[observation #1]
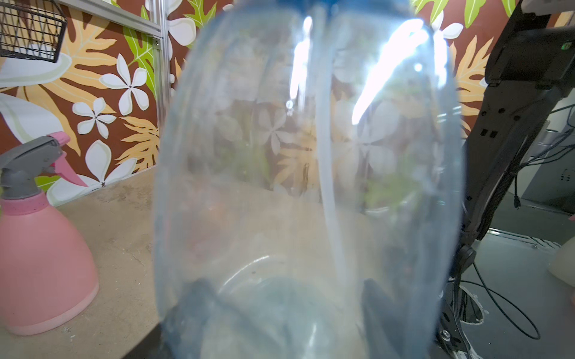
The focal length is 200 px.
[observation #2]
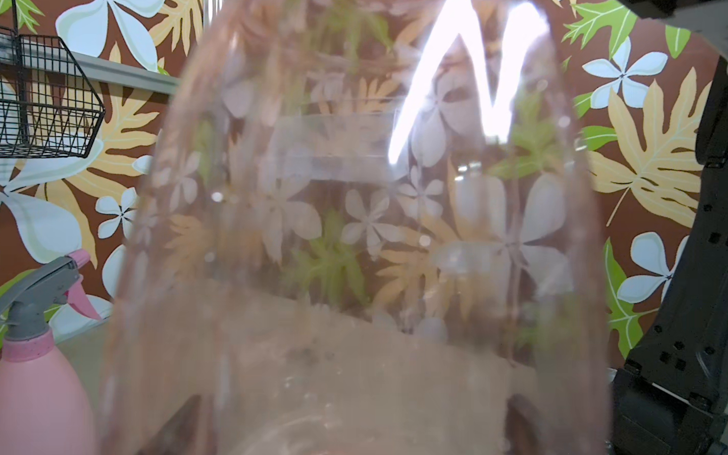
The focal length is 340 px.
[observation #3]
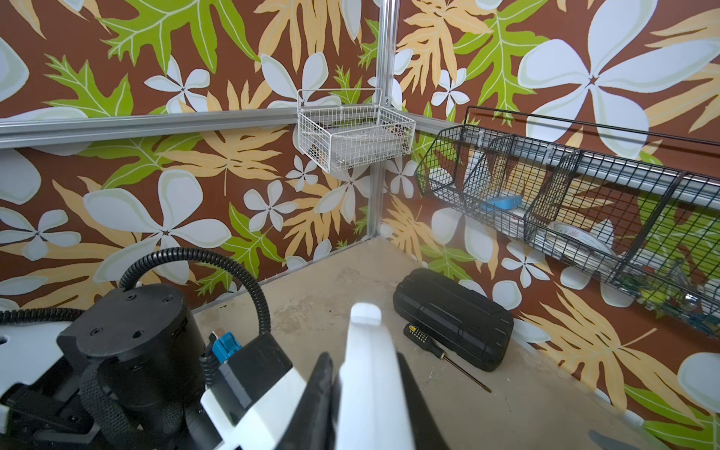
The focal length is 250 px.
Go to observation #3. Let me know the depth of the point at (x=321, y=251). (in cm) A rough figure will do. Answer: 86 cm.
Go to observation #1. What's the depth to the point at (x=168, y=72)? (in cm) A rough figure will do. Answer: 66 cm.
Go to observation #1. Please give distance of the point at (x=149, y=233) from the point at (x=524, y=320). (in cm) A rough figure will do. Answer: 72 cm.
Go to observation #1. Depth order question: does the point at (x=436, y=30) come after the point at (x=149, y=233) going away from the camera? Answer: Yes.
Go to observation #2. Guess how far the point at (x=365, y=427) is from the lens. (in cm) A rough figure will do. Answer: 8 cm.
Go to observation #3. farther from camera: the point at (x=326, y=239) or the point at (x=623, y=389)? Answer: The point at (x=326, y=239).
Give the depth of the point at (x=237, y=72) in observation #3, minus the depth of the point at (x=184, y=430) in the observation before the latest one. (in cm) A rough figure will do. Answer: 44 cm.
